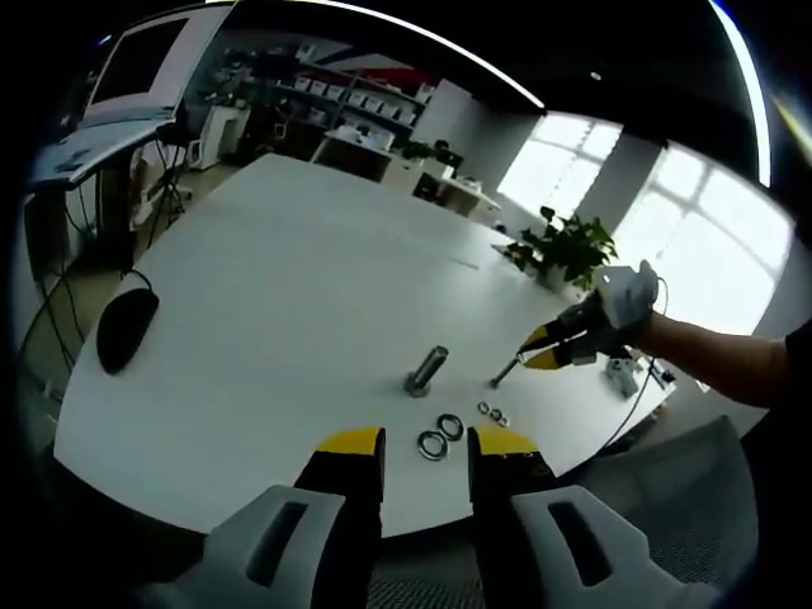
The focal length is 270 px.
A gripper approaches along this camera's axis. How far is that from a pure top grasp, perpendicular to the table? Around 58 deg
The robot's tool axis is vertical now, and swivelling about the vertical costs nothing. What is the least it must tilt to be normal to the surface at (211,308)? Around 0 deg
